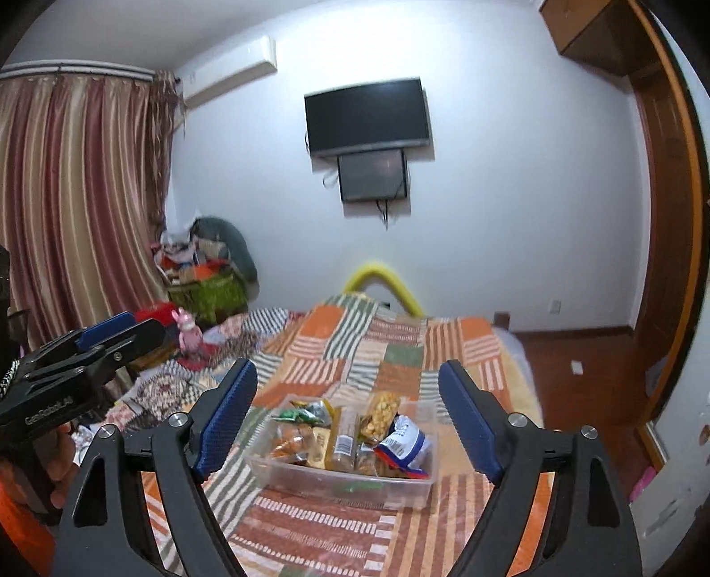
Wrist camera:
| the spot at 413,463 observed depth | 0.291 m |
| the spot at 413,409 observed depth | 0.400 m |
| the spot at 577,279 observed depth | 1.418 m |
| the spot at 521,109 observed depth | 1.181 m |
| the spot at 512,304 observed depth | 1.601 m |
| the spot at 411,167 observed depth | 1.484 m |
